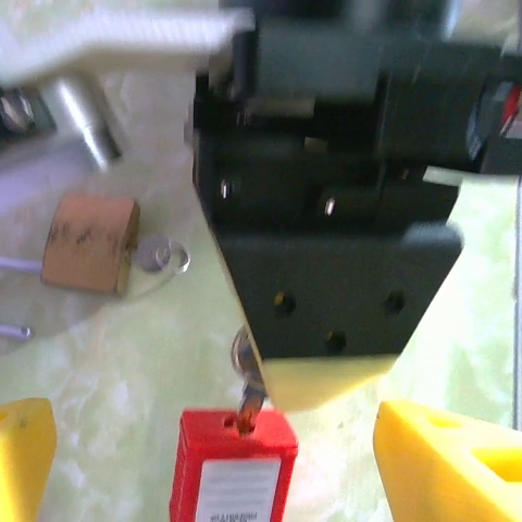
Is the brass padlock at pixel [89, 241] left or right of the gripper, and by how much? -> 6.1 cm left, more or less.
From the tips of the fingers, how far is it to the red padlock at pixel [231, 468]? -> 5.8 cm.
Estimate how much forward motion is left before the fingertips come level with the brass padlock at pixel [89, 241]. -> Roughly 11.4 cm ahead of the tips.
